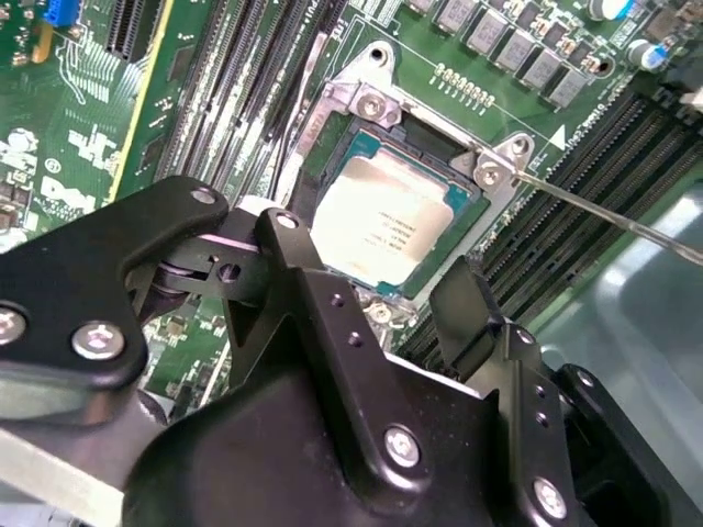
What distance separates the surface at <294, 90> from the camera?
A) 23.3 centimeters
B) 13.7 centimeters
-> B) 13.7 centimeters
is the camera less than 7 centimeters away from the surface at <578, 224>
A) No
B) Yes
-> A) No
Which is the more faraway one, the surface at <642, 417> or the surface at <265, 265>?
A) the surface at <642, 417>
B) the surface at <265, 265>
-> A) the surface at <642, 417>
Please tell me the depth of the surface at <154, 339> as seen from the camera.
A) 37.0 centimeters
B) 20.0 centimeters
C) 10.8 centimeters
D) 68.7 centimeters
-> B) 20.0 centimeters
